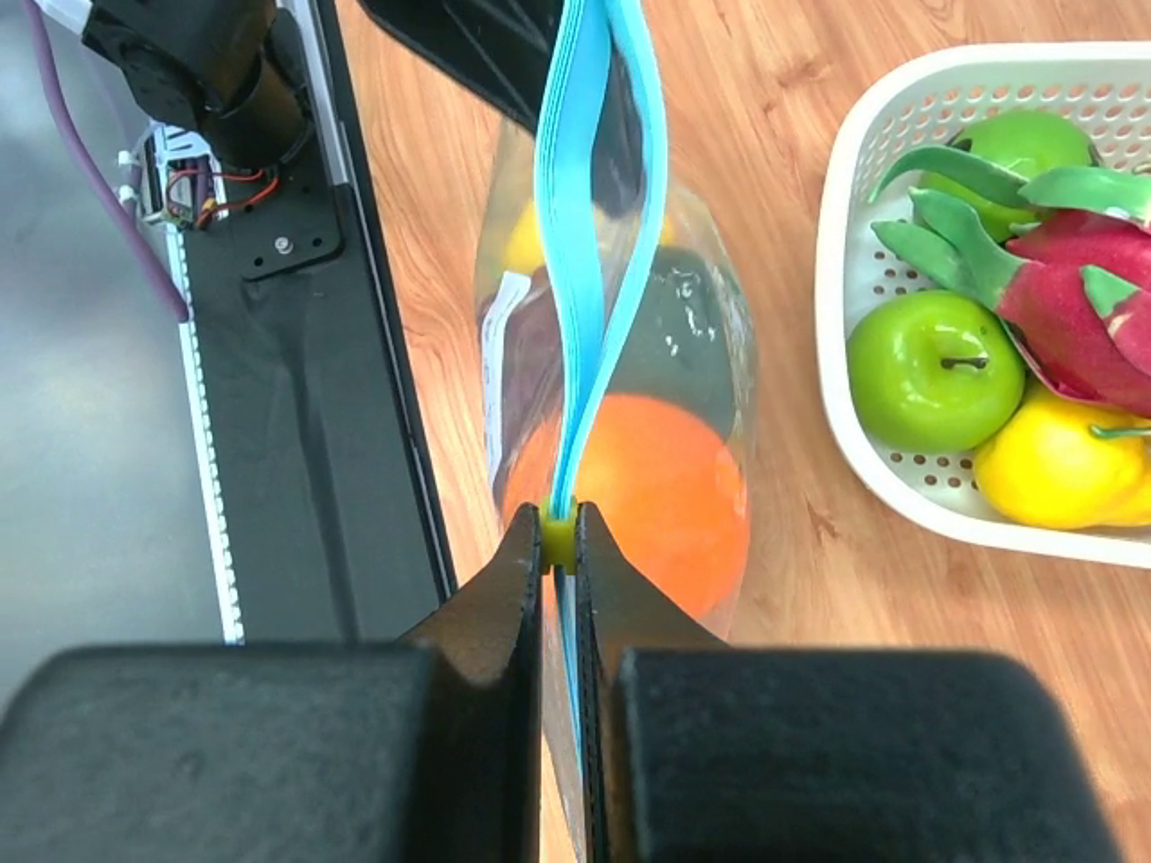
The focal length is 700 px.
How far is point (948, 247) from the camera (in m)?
0.34
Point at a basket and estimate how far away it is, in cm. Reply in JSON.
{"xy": [1092, 81], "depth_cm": 33.2}
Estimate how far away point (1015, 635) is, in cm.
35.1
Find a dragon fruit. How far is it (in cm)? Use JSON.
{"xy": [1065, 292], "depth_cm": 26.6}
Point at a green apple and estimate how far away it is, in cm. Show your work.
Pixel: (937, 373)
Edge pixels: (920, 294), (952, 452)
Size in the image = √((952 − 920)² + (452 − 294)²) = 161 px
Real size ≈ 7.5 cm
Depth = focal length × real size / size in the image = 700 × 7.5 / 161 = 32.6 cm
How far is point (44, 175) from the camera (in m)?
0.49
